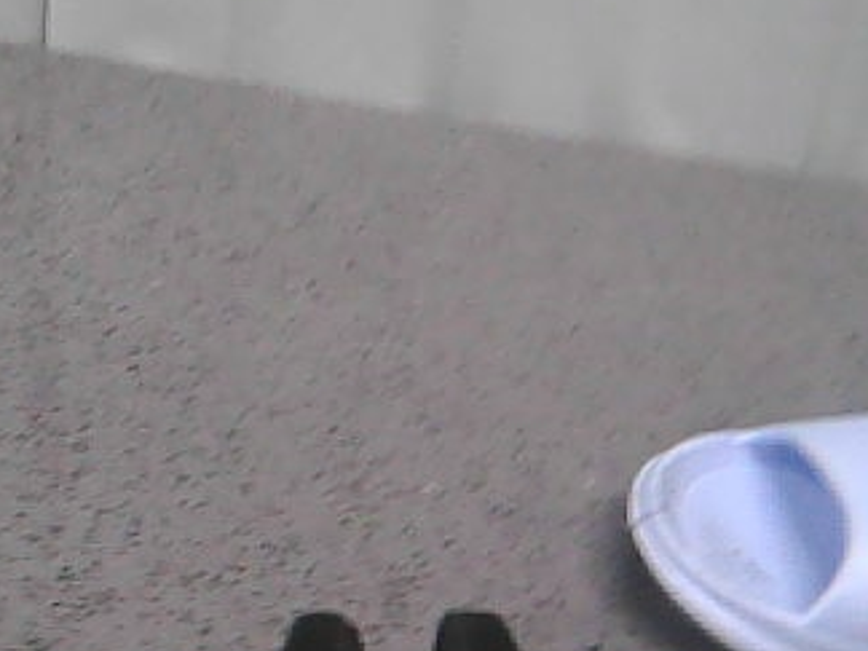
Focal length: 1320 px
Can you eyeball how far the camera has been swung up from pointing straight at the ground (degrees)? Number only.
58
